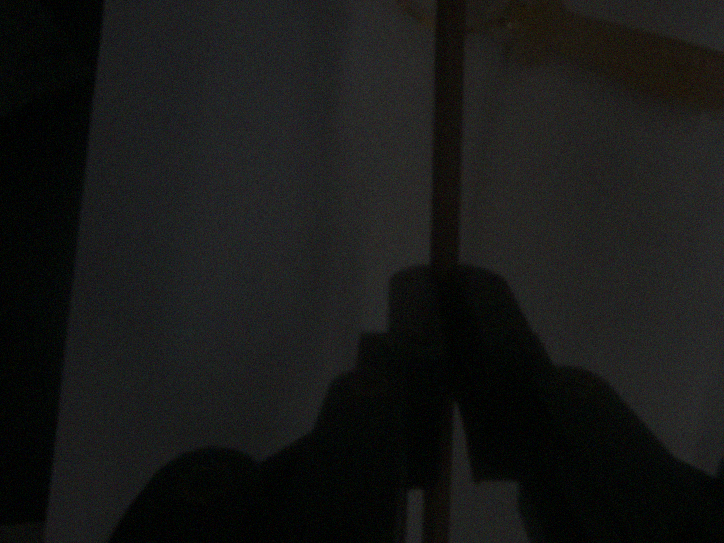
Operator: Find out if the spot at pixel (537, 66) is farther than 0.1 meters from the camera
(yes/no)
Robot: Yes
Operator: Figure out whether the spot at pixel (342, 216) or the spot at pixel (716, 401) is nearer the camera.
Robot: Should be the spot at pixel (342, 216).
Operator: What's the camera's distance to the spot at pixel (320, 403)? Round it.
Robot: It's 0.16 meters away.
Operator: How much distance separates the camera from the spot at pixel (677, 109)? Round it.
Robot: About 0.17 meters.
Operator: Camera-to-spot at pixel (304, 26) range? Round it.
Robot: The camera is 0.14 meters from the spot at pixel (304, 26).
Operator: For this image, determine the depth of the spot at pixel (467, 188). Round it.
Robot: About 0.16 meters.
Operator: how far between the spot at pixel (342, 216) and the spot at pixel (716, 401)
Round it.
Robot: My estimate is 0.16 meters.
